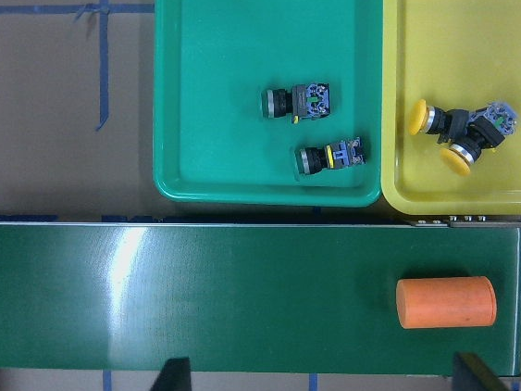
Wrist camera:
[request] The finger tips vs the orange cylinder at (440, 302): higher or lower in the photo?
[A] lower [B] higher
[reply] A
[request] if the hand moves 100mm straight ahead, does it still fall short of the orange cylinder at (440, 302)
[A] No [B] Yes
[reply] B
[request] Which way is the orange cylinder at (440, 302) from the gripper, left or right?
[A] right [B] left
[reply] A
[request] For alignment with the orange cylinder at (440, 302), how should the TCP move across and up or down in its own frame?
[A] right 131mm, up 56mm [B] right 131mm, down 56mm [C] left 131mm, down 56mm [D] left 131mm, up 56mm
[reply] B
